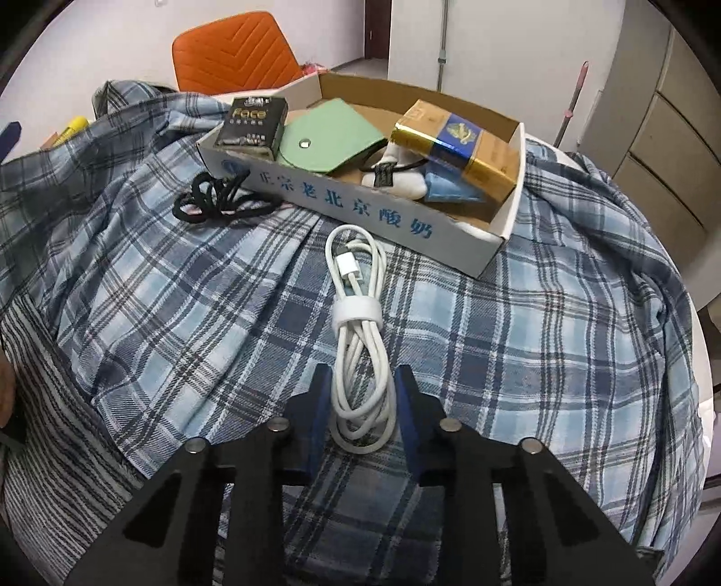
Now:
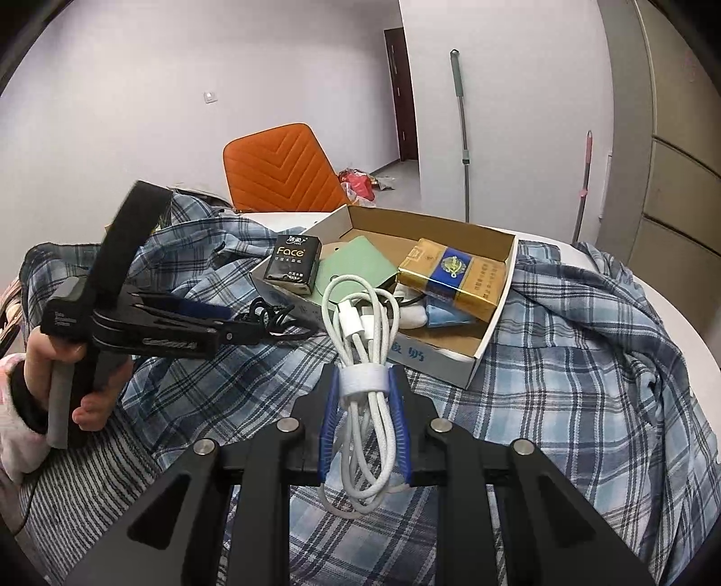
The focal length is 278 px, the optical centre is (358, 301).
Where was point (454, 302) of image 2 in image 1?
[464, 173]
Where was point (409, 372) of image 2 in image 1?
[406, 254]
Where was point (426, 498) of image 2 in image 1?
hidden
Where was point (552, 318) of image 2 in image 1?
[557, 217]
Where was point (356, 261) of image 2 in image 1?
[334, 122]
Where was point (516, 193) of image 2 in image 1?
[492, 99]
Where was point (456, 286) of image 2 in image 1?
[469, 154]
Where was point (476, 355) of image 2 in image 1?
[505, 233]
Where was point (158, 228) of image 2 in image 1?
[92, 120]
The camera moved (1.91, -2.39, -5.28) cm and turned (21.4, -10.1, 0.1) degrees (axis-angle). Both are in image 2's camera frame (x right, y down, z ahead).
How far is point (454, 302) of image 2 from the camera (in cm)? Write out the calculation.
Same point in image 1: (464, 173)
Lens distortion: too large to triangulate
Depth by eye ≈ 21.2 cm
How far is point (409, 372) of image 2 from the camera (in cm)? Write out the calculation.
Same point in image 1: (406, 254)
Lens distortion: small
Corrected for the turn = (406, 254) rotated by (-21.4, 10.1, -0.1) degrees = (460, 360)
Parallax in x = 460 - 409 = 51 px
Pixels from centre = 460 - 358 = 102 px
Depth = (focal length * move right - pixels from centre * move ahead) / parallax = (278 * 1.91 - 102 * (-5.28)) / 51 = (530.98 - (-538.56)) / 51 = 1069.54 / 51 = 21.0 cm
